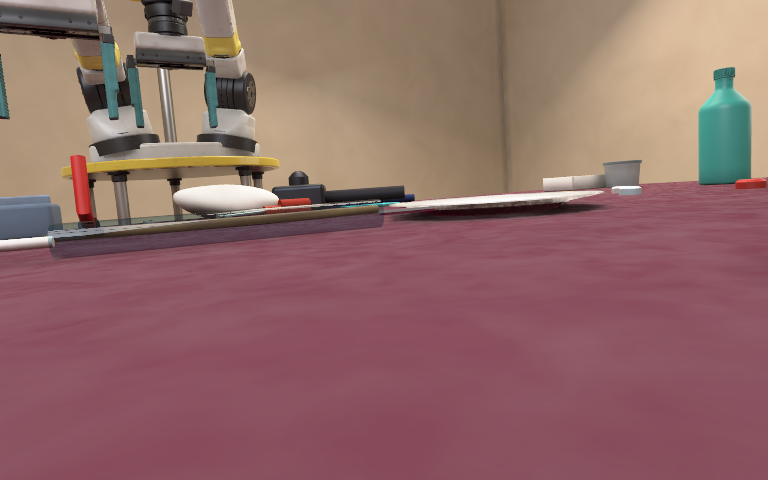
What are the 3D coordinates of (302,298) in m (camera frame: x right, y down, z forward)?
(-0.032, 0.023, 0.191)

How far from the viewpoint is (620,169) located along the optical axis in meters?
1.522

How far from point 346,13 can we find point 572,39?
146.2 centimetres

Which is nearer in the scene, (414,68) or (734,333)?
(734,333)

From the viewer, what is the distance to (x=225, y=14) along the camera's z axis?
120.8cm

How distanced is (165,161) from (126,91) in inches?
9.80

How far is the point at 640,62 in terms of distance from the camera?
273.0 cm

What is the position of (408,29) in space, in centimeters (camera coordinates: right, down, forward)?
(16.7, -143.5, 329.0)

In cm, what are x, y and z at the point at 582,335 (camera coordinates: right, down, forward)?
(5.0, 2.4, 12.2)

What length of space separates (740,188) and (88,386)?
39.94 inches

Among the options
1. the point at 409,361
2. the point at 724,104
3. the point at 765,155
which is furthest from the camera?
the point at 765,155

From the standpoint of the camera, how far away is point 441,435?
0.256 feet

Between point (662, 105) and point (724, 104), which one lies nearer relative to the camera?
point (724, 104)

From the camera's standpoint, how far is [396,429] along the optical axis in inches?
3.19

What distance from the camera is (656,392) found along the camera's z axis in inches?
3.46

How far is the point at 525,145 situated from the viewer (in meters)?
3.570

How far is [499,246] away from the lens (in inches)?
12.05

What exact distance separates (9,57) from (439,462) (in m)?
2.985

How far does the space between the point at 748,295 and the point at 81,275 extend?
0.344m

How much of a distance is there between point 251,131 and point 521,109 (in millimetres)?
2672

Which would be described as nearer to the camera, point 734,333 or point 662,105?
point 734,333

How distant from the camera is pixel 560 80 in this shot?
3229 millimetres

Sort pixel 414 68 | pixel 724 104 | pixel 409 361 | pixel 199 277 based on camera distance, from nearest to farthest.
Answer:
pixel 409 361, pixel 199 277, pixel 724 104, pixel 414 68
